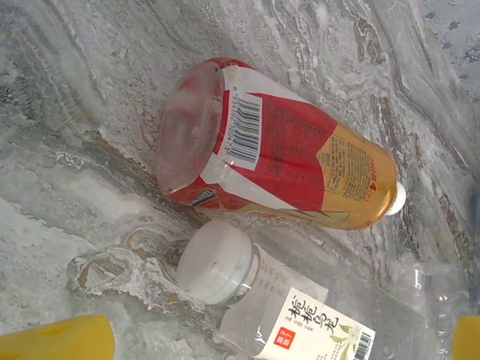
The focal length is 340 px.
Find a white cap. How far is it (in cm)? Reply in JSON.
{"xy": [217, 257], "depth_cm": 16.0}
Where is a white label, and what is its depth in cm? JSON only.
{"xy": [314, 340], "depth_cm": 18.5}
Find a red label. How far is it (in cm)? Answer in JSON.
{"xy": [285, 336], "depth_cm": 17.4}
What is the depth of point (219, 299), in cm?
16.4
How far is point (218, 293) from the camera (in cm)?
16.1
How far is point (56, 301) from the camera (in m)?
0.150
